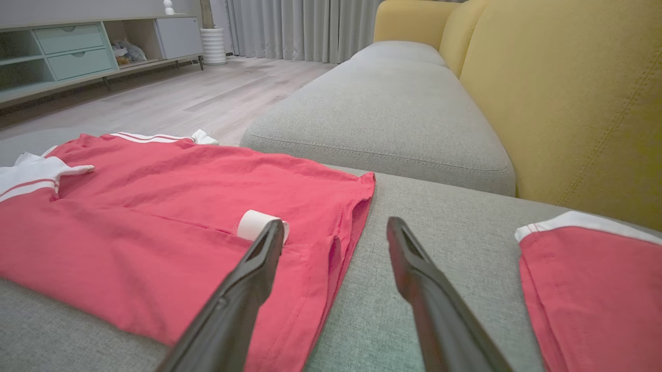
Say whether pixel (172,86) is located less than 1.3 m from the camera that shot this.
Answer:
nope
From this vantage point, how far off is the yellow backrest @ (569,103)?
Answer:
0.38 m
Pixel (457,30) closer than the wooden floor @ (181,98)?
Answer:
yep
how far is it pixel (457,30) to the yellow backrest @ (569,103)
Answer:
1.39 m
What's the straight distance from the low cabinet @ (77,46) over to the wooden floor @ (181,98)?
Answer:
0.66 m
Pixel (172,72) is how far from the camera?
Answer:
2.57 m
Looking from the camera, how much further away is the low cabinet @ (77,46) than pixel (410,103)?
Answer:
0.95 m
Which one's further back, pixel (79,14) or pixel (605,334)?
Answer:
pixel (79,14)
